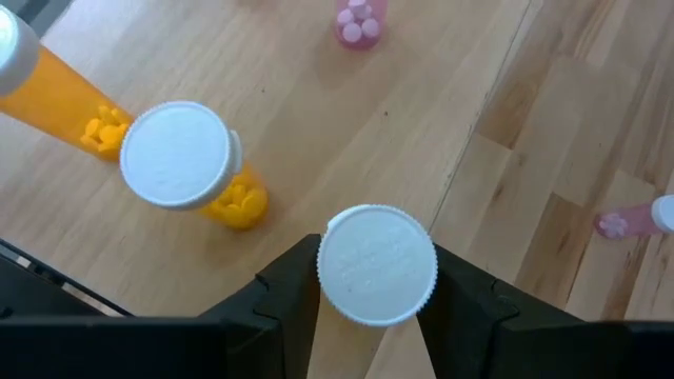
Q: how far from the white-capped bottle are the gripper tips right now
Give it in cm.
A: 3.9 centimetres
